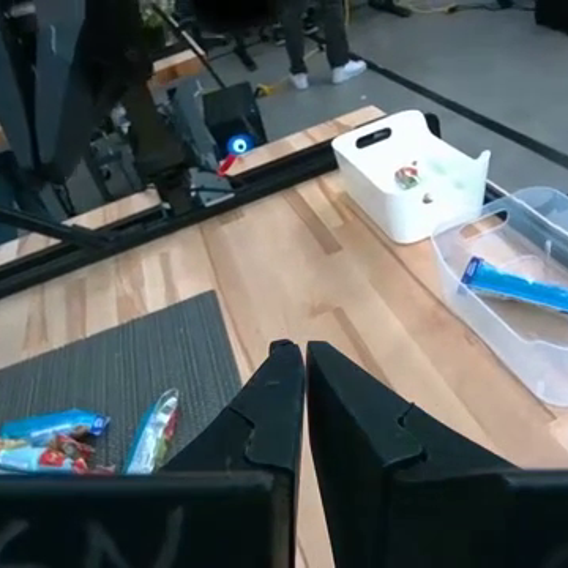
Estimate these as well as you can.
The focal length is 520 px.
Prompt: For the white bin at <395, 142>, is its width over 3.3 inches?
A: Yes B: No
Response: A

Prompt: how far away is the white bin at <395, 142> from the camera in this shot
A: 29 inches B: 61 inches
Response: A

